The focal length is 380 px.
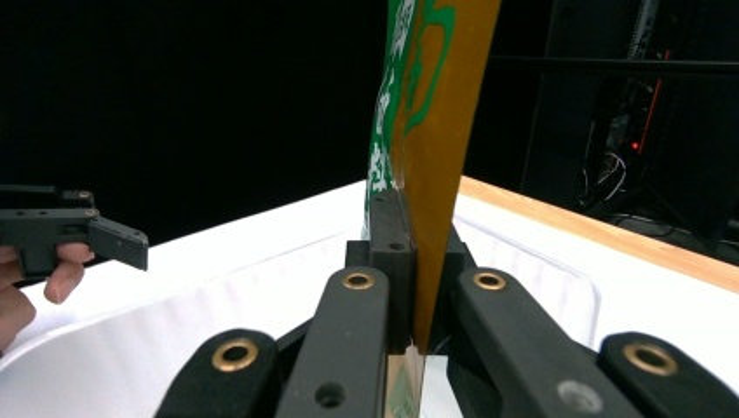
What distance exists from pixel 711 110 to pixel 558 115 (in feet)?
1.65

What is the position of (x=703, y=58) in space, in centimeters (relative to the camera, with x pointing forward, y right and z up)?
(136.9, 122.1, 55.4)

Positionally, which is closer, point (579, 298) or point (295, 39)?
point (579, 298)

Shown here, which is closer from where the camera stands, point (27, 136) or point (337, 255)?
point (337, 255)

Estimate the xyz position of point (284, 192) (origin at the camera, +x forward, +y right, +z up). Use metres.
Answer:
(1.174, -0.257, 0.055)

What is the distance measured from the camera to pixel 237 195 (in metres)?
1.09

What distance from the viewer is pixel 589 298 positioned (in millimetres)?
174

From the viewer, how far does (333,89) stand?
115.3 centimetres

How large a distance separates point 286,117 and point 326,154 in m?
0.18

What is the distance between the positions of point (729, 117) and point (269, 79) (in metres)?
1.45

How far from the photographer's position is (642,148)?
166.0 cm

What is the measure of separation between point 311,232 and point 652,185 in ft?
5.78

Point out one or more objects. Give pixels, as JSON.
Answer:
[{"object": "pouch", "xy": [424, 131]}]

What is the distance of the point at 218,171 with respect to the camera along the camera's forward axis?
1.04 meters

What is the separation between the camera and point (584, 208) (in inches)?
62.94

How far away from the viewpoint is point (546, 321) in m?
0.06

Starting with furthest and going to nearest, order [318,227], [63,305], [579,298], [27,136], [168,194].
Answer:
[168,194] → [27,136] → [318,227] → [63,305] → [579,298]

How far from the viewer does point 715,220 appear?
1254 millimetres
